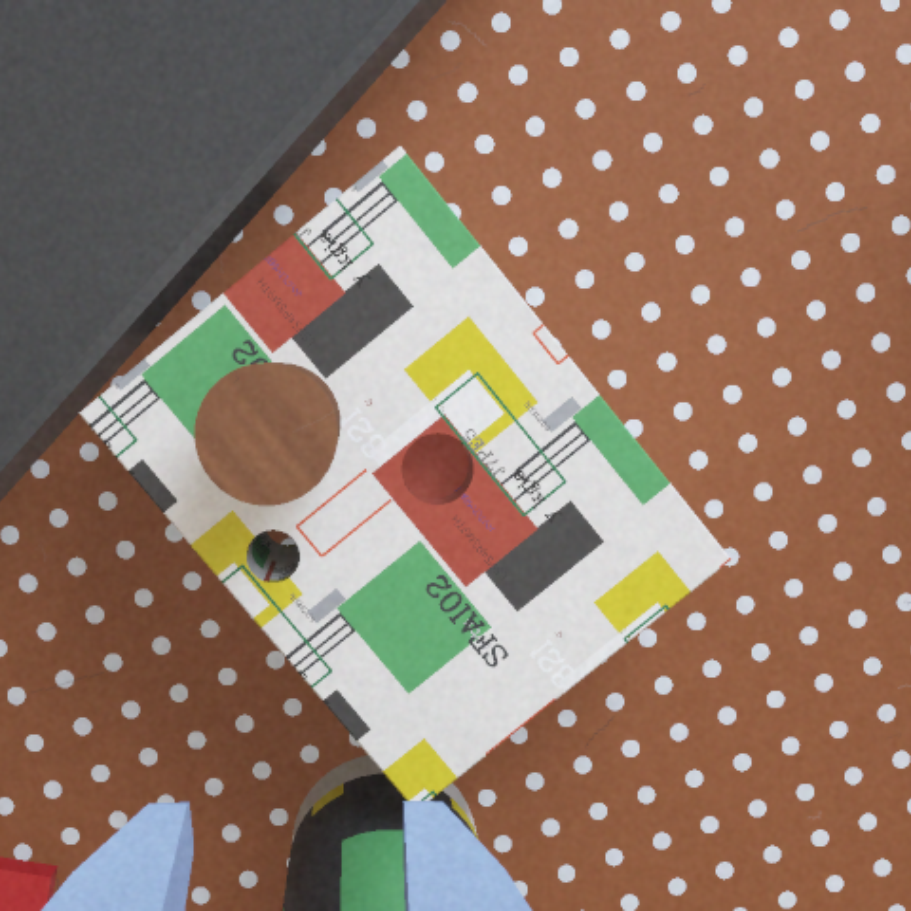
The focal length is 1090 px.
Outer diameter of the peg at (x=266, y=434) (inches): 1.1 inches
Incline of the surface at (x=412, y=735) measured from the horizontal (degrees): 0 deg
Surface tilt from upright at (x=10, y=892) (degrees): 90 deg
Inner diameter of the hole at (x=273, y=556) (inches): 0.5 inches
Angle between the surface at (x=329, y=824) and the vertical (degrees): 0 deg
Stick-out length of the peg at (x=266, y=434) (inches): 1.6 inches
